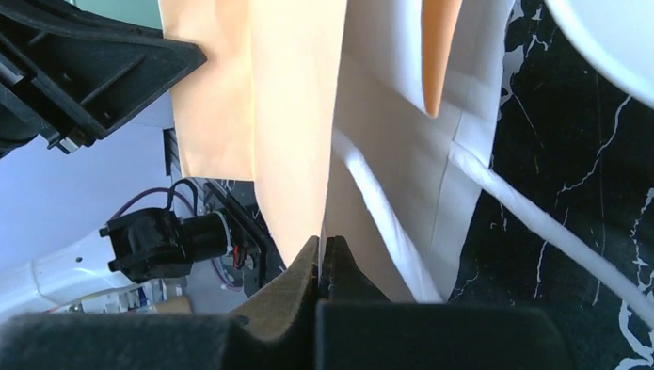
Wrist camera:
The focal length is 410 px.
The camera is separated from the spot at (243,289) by 59.2 cm.
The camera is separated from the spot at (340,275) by 10.2 cm.
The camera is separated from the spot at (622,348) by 18.0 cm.
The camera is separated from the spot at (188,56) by 26.3 cm.
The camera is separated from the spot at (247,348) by 4.0 cm.
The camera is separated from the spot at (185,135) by 29.6 cm.
